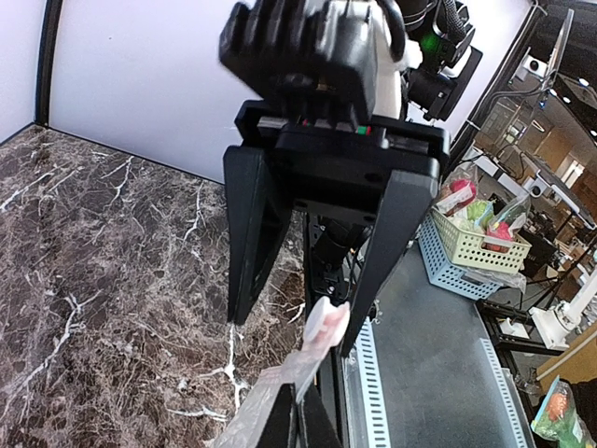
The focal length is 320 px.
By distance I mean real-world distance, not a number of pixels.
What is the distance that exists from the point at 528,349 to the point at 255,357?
759 millimetres

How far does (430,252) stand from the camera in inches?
30.13

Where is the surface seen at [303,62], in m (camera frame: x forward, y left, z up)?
(0.069, -0.003, 0.039)

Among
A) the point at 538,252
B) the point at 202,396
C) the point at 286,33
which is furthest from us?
the point at 538,252

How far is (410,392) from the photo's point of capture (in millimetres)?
455

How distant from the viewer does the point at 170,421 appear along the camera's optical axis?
298 millimetres

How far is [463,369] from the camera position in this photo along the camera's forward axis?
540 millimetres

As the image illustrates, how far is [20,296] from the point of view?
312 mm

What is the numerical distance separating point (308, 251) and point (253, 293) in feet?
1.59

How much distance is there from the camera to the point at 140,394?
306 mm

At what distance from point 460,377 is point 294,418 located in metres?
0.61

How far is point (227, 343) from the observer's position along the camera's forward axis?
1.344 ft

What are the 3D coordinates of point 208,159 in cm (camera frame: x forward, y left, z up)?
(72.7, 19.3, 15.6)

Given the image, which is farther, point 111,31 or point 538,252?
point 538,252

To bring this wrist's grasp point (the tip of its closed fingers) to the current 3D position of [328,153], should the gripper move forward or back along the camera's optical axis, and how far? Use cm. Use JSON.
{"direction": "forward", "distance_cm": 4.1}

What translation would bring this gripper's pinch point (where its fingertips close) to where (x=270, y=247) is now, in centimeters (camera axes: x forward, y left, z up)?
(7.5, 1.3, 4.2)

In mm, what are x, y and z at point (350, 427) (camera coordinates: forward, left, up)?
(372, -81, -276)

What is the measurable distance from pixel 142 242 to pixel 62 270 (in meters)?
0.14

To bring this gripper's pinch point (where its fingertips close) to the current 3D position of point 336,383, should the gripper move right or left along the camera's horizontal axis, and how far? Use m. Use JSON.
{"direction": "right", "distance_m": 0.064}

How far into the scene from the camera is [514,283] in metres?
0.63

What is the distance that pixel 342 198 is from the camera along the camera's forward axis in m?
0.17

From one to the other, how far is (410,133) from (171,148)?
0.68m

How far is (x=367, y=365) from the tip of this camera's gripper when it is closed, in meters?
0.43

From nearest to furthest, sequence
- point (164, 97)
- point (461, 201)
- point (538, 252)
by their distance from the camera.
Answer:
1. point (164, 97)
2. point (461, 201)
3. point (538, 252)

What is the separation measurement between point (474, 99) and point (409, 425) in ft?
2.24

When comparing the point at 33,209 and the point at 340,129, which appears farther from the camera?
the point at 33,209
